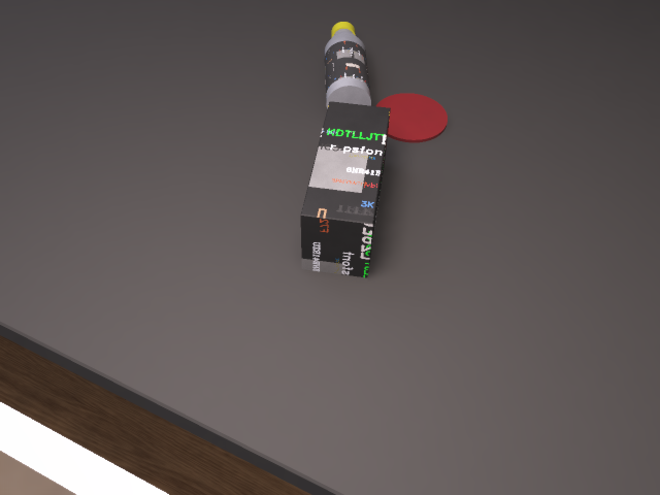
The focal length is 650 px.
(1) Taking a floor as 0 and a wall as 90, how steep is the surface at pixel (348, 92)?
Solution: 90 degrees
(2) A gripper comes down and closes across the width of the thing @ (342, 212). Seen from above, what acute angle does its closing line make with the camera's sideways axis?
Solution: 8 degrees
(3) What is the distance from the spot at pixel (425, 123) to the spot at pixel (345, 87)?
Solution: 10.2 cm
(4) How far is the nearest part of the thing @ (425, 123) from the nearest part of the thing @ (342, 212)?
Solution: 4.2 cm
